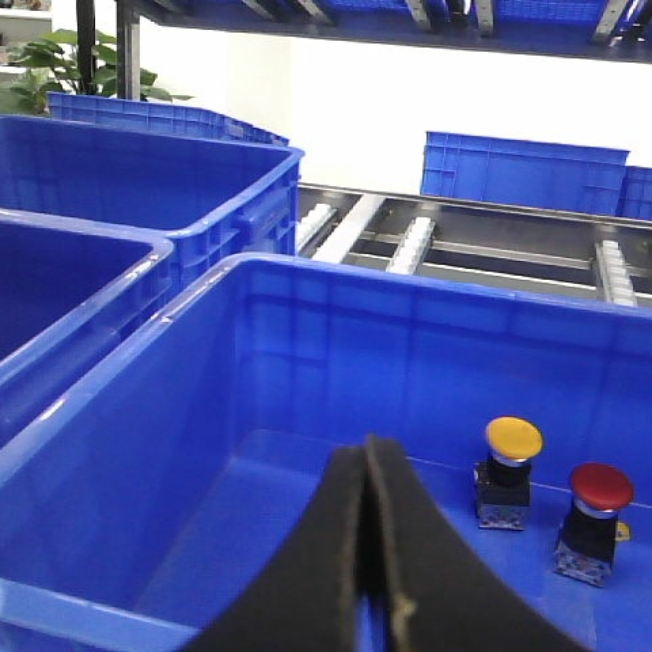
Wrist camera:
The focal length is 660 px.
Prompt: What's the range from the camera to the red-capped button at pixel (595, 522)?
Response: Roughly 393 millimetres from the viewpoint.

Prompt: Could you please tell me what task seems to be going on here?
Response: Picking items from a bin

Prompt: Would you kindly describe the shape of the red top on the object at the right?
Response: It is round, like a slightly domed disc.

Prompt: Not the pixel distance, the real one: how far is the yellow-capped button at pixel (510, 470) from the red-capped button at pixel (595, 522)?
Response: Somewhere around 59 millimetres.

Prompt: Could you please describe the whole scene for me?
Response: A dark gripper reaches over a blue plastic bin holding two small objects, one with a yellow round top and one with a red round top. More blue bins stand to the left and in the background, around a metal rack with white rollers. Green leaves are visible at the upper left, in front of a bright, pale background.

Prompt: What is the true length of the red-capped button at pixel (595, 522), not its size in pixels?
Response: Approximately 76 millimetres.

